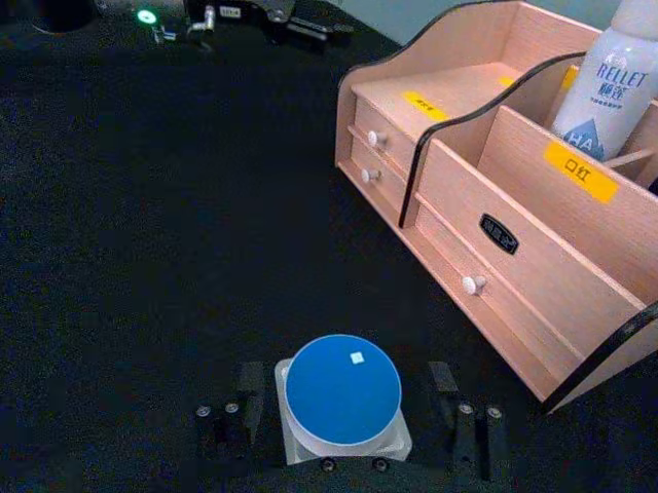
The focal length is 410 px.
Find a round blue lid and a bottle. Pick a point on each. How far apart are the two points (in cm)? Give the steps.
Round blue lid: pixel (343, 389), depth ≈ 18.4 cm
Bottle: pixel (613, 91), depth ≈ 23.0 cm
Offset across the image ≈ 22.0 cm
Depth offset = 23.0 - 18.4 = 4.6 cm
Straight-line distance = sqrt(offset across the image^2 + depth offset^2) = sqrt(22.0^2 + 4.6^2) = 22.5 cm
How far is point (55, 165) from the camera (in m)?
0.38
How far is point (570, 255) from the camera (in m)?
0.20
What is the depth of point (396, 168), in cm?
32.5
